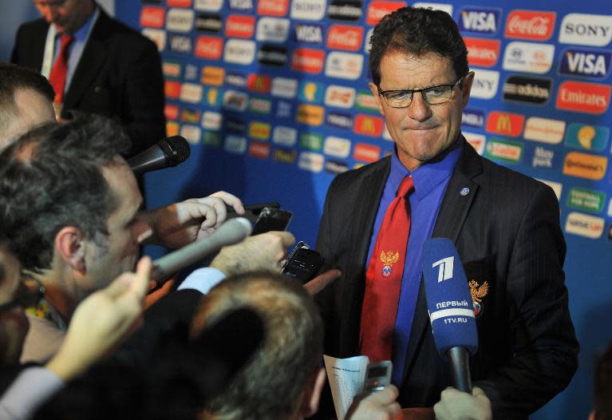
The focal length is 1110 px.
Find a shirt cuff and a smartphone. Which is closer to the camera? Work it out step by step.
Shirt cuff: pixel (203, 279), depth ≈ 146.8 cm
Smartphone: pixel (252, 210), depth ≈ 172.0 cm
Depths: 146.8 < 172.0
Answer: shirt cuff
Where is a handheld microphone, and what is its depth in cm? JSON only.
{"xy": [450, 308], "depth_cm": 148.4}
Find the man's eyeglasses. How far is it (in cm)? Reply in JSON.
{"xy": [425, 92], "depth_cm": 179.4}
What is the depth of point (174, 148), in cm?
173.7
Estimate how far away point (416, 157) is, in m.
1.817
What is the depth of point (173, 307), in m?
1.415
